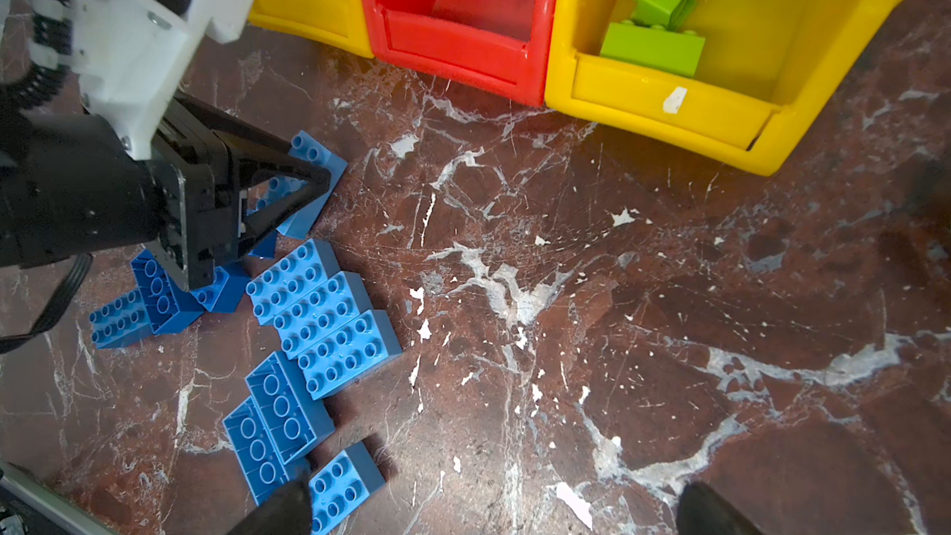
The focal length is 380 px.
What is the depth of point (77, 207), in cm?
16.0
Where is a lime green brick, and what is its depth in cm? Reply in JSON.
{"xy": [662, 6], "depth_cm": 19.2}
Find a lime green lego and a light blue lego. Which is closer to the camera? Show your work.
Lime green lego: pixel (647, 46), depth ≈ 19.3 cm
Light blue lego: pixel (347, 481), depth ≈ 24.4 cm
Depths: 19.3 < 24.4
Closer: lime green lego
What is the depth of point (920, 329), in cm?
18.2
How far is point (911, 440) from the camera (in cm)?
18.0
